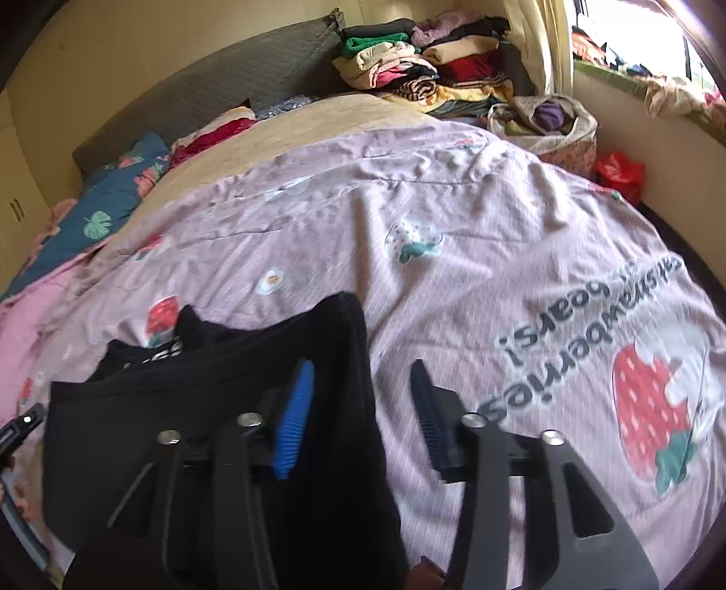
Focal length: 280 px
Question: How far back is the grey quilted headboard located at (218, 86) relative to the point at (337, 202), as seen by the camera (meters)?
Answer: 0.864 meters.

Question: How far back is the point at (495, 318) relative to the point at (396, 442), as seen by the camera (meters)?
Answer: 0.035 meters.

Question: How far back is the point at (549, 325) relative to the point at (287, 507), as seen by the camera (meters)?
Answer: 0.046 meters.

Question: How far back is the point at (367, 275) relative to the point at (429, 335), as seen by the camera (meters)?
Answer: 0.046 meters.

